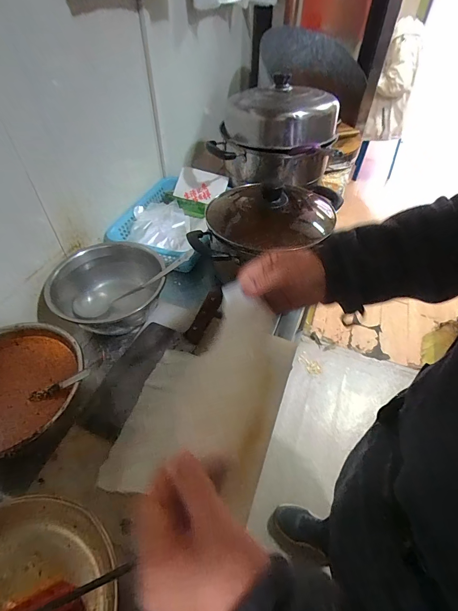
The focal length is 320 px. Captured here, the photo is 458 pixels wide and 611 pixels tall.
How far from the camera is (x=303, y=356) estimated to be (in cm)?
166.0

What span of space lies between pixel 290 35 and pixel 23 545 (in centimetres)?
141.5

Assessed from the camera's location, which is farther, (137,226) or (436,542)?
(137,226)

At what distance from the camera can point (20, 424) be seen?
16.80 inches

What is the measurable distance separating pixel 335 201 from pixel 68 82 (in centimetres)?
80.1

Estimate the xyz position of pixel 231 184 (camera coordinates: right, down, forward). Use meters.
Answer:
(0.008, -0.327, 0.865)

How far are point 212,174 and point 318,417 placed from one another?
1.112m

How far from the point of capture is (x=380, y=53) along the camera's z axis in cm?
111.8

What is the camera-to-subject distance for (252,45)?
3.779 feet

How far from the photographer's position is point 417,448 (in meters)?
0.337

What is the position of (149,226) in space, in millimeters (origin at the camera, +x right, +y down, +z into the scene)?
(-179, -178, 721)

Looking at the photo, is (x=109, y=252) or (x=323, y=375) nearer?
(x=109, y=252)

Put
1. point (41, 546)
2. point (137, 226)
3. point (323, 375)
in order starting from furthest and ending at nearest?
point (323, 375)
point (137, 226)
point (41, 546)

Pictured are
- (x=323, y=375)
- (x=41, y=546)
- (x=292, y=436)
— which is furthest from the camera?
(x=323, y=375)

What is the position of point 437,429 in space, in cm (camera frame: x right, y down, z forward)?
(21.8, 12.9, 33.4)

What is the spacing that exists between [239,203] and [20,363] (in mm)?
500

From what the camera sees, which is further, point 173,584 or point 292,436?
point 292,436

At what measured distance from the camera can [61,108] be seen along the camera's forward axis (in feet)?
3.191

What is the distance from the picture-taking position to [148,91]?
1.008 metres

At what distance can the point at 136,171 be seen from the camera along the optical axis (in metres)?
1.416

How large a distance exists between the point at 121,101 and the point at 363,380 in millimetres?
1523

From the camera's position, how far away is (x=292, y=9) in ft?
3.851

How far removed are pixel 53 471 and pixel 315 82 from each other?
4.308ft
